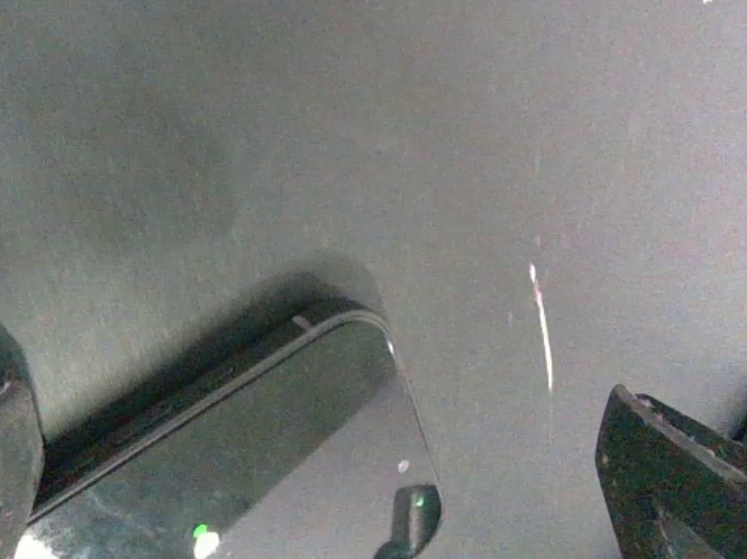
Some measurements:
Question: What distance lies between the phone at (286, 467) and the tips of the gripper?
Answer: 3.7 centimeters.

